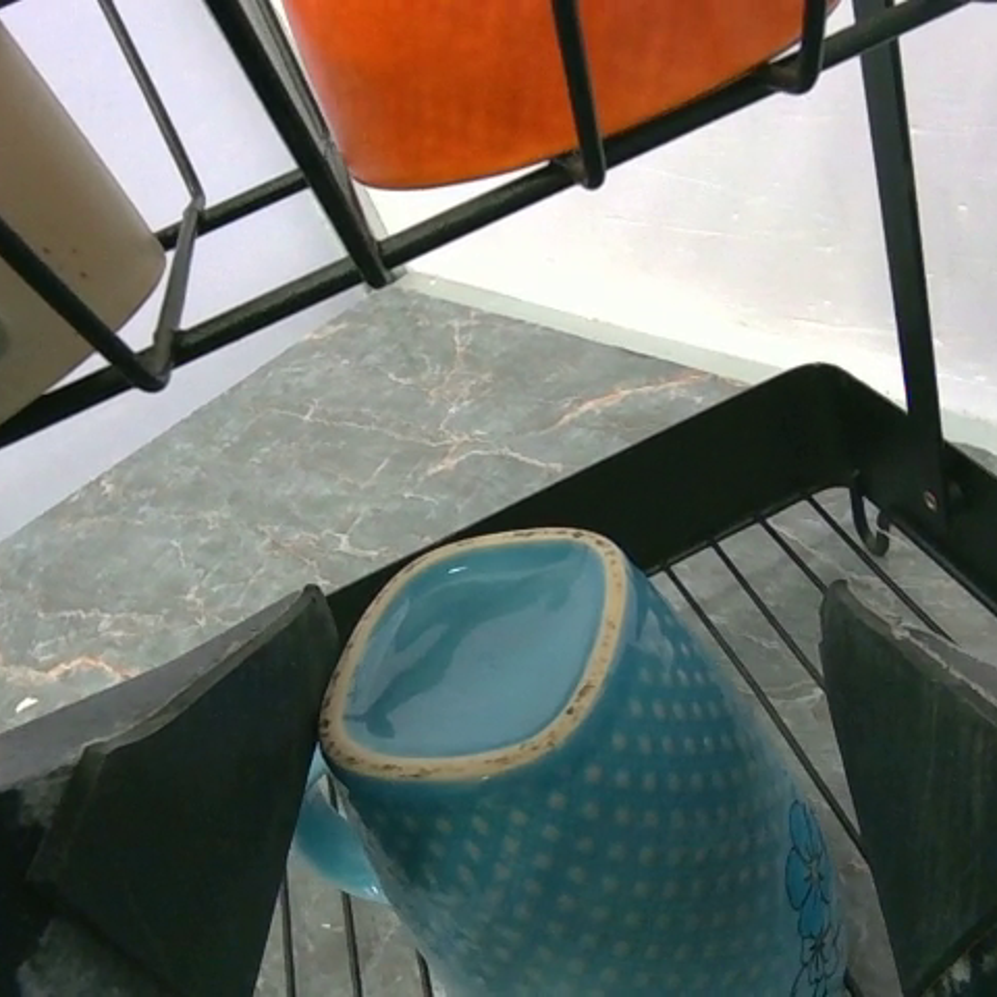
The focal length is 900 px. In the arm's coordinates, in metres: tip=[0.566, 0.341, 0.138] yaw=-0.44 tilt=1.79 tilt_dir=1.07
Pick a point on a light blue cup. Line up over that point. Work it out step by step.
Light blue cup: at (578, 831)
Where the gripper would land: (573, 602)
Error right in the image ≈ 0.003 m
Error up in the image ≈ -0.047 m
Image right, in the arm's axes = (cos(yaw), sin(yaw)) = (cos(-0.44), sin(-0.44)) = (0.905, -0.426)
Image up, in the arm's axes = (-sin(yaw), cos(yaw)) = (0.426, 0.905)
Move = error right * image right + error up * image up = 0.003 * (0.905, -0.426) + (-0.047) * (0.426, 0.905) = (-0.017, -0.044) m
Target = tip + move = (0.566, 0.341) + (-0.017, -0.044) = (0.549, 0.297) m
Length of the move = sqrt((-0.017)^2 + (-0.044)^2) = 0.047 m
Lined up already (within 0.02 m)? 0.047 >= 0.02, so no
